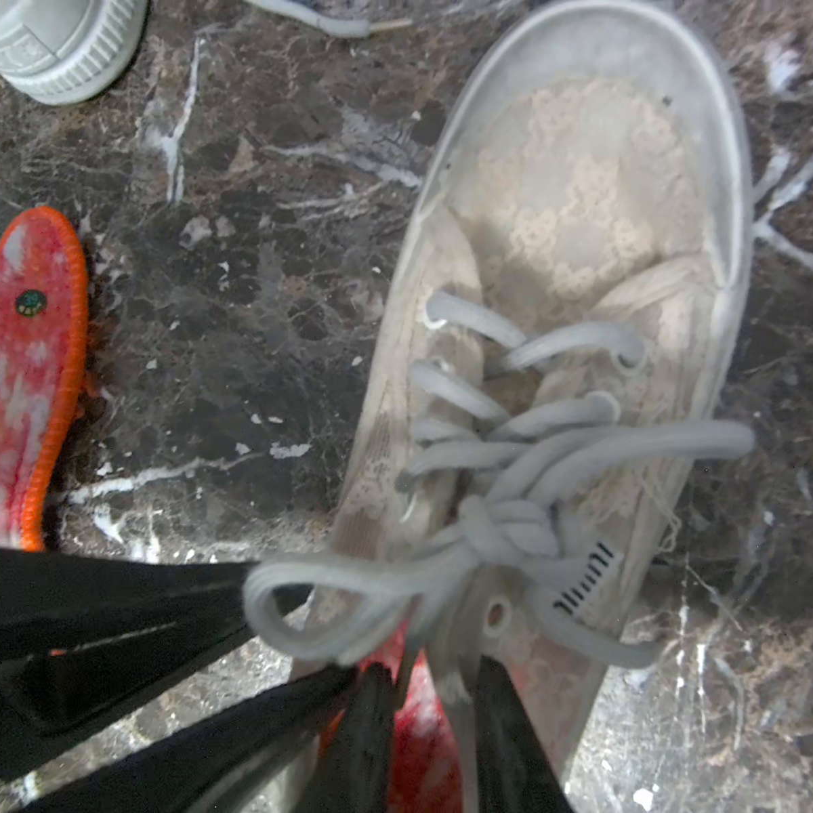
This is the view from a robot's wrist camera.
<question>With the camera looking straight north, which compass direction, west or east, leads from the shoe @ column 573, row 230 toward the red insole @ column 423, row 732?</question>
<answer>west</answer>
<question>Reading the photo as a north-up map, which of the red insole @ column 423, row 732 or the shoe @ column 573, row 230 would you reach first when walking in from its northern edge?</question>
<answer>the shoe</answer>
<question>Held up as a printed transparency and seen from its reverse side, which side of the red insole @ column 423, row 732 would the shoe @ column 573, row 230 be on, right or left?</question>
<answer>left</answer>
